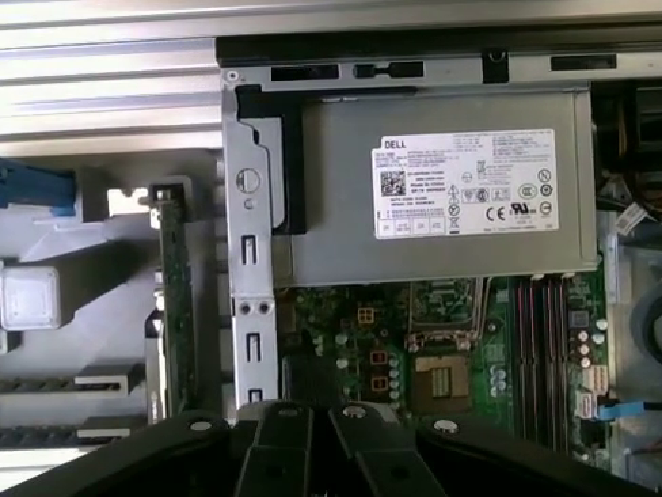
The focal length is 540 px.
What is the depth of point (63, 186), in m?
0.33
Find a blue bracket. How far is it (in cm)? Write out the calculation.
Pixel: (7, 181)
Endpoints: (5, 206), (12, 160)
Span in pixels = sqrt((12 - 5)**2 + (206 - 160)**2) = 47 px
Physical span ~ 2.3 cm
Distance = focal length * physical span / span in pixels = 540 * 2.3 / 47 = 26.4 cm
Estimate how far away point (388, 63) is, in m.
0.21
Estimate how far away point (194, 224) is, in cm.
37.6
